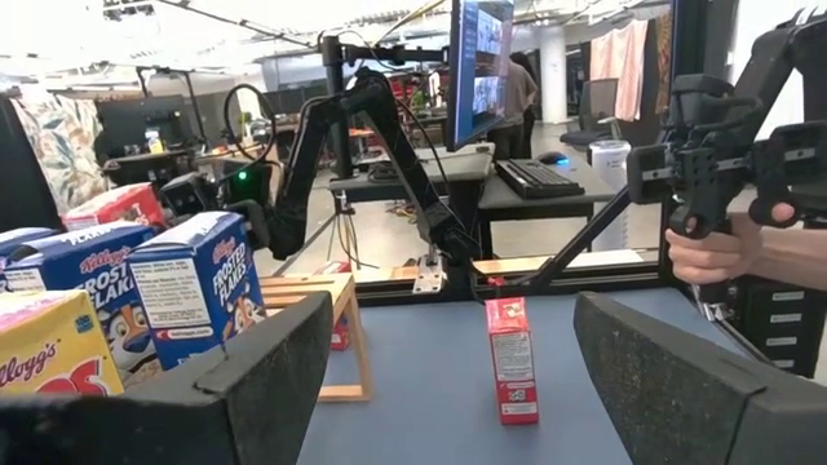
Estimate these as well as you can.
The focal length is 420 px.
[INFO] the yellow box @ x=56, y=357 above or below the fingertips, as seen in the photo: below
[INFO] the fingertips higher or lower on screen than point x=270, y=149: lower
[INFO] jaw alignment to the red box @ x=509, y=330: right: 81 mm; down: 174 mm
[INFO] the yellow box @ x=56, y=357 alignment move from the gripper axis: left: 160 mm; down: 50 mm
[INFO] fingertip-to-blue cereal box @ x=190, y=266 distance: 182 mm
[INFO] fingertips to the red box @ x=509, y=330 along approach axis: 263 mm
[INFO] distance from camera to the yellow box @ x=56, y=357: 172 mm
